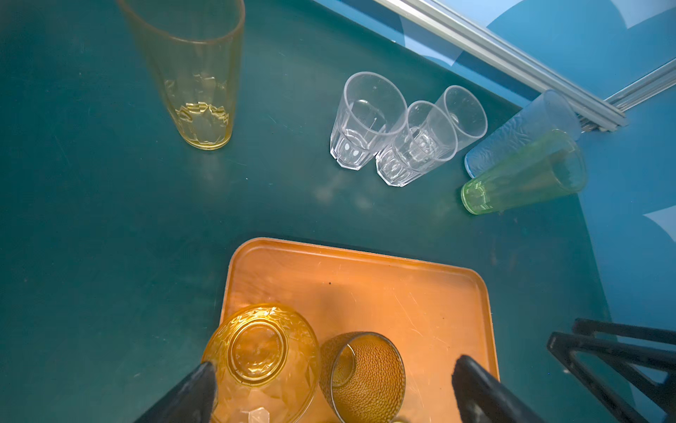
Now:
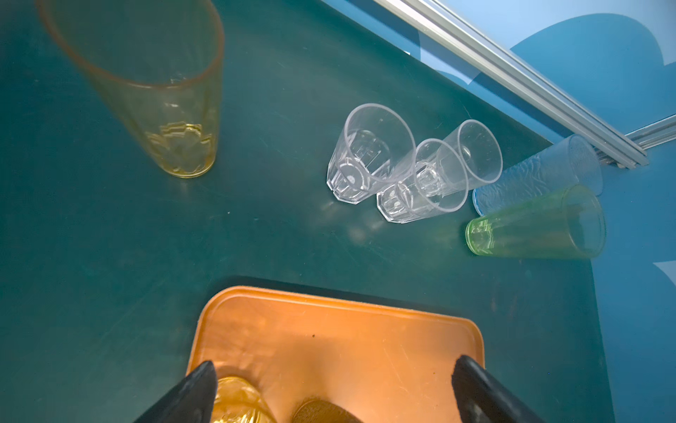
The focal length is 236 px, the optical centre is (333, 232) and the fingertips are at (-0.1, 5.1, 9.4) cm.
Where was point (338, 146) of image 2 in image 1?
[338, 115]
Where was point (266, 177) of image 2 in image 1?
[276, 149]
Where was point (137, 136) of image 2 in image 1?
[167, 106]
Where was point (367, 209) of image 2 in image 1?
[368, 176]
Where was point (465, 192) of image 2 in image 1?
[455, 149]
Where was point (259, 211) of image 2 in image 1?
[272, 177]
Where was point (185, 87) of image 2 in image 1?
[215, 44]
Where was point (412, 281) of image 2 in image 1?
[415, 237]
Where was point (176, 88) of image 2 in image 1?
[210, 46]
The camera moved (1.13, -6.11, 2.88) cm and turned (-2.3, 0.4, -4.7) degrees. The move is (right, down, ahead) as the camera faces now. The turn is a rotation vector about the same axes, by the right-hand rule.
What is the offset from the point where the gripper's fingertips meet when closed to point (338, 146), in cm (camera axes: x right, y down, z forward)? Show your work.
In image 1: (338, 115)
Lens distortion: small
Without the rotation = (338, 115) rotated by (2.3, -0.4, 4.7) degrees = (347, 104)
Shift in y = 104 - 146 = -42 px
Pixels from centre = 104 - 232 = -128 px
Depth = (focal length · move down - pixels from centre · move ahead) / shift = (236 · (-6.11) - (-128) · 2.88) / (-42) = (-1441.96 - (-368.64)) / (-42) = -1073.32 / (-42) = 25.6 cm
Right of the camera ≈ 0.5 cm
Down from the camera ≈ -8.6 cm
Offset = (right, down, depth) - fingertips = (0.5, -8.6, 25.6) - (-0.1, 5.1, 9.4) = (0.6, -13.7, 16.2) cm
Between the fingers? no
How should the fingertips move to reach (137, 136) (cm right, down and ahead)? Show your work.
In image 1: (167, 106)
Lens distortion: small
Without the rotation = (167, 106) rotated by (2.3, -0.4, 4.7) degrees = (172, 79)
Shift in y = 79 - 136 = -57 px
Pixels from centre = 79 - 232 = -153 px
Depth = (focal length · move down - pixels from centre · move ahead) / shift = (236 · (-6.11) - (-153) · 2.88) / (-57) = (-1441.96 - (-440.64)) / (-57) = -1001.32 / (-57) = 17.6 cm
Right of the camera ≈ -14.6 cm
Down from the camera ≈ -6.7 cm
Offset = (right, down, depth) - fingertips = (-14.6, -6.7, 17.6) - (-0.1, 5.1, 9.4) = (-14.5, -11.8, 8.2) cm
Between the fingers? no
